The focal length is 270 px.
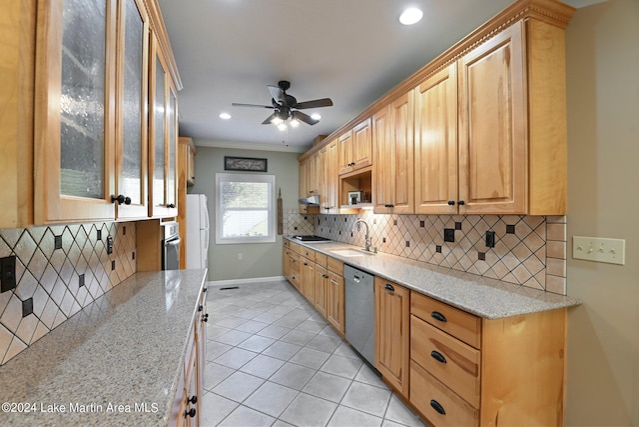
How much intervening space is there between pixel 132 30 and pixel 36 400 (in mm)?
1327

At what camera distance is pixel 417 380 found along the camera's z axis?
5.69ft

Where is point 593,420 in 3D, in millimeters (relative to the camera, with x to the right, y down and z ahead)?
(1408, 1062, 1397)

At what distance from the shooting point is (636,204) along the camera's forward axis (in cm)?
128

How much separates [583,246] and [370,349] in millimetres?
1604

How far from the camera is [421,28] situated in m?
1.90

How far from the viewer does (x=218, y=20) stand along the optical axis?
1.83 meters

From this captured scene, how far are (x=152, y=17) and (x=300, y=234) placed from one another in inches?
172

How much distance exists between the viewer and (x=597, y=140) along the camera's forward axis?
139 centimetres

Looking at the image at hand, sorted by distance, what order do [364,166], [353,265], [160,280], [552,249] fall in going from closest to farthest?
1. [552,249]
2. [160,280]
3. [353,265]
4. [364,166]

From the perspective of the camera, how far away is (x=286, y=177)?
17.8 ft

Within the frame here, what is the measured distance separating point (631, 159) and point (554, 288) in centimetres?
74

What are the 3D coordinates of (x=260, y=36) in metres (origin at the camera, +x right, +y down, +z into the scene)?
(-0.44, -1.30, 2.01)

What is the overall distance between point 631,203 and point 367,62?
76.7 inches

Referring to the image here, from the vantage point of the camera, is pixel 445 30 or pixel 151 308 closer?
pixel 151 308

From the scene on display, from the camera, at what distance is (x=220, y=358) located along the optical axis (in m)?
2.53

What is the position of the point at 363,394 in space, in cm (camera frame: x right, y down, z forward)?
(33, 135, 204)

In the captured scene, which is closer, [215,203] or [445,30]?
[445,30]

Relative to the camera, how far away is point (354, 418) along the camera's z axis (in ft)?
5.91

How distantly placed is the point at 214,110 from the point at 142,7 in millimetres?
2284

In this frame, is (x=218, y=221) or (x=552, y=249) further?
(x=218, y=221)

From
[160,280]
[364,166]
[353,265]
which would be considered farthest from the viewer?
[364,166]

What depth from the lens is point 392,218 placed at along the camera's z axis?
3.03m
